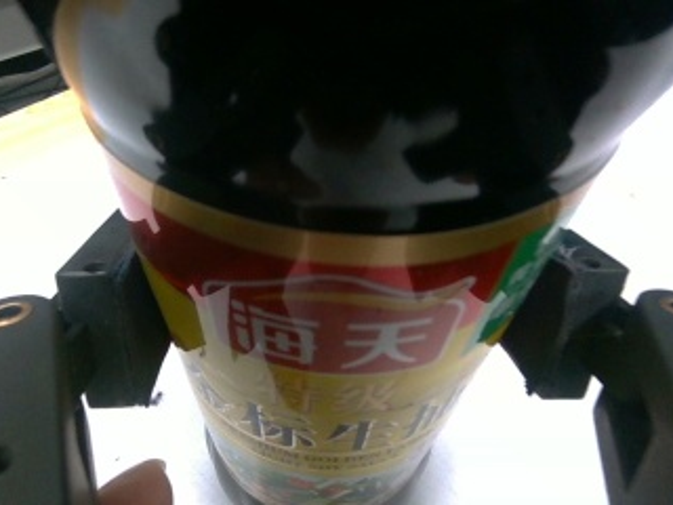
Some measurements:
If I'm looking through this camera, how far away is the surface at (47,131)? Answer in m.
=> around 0.273m
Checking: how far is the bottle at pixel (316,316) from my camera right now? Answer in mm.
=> around 45mm
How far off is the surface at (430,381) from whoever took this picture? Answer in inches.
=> around 2.3in
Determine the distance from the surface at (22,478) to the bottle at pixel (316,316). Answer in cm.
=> around 3.2cm
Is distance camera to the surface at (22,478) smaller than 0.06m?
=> yes
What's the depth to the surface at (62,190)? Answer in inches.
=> around 9.1in
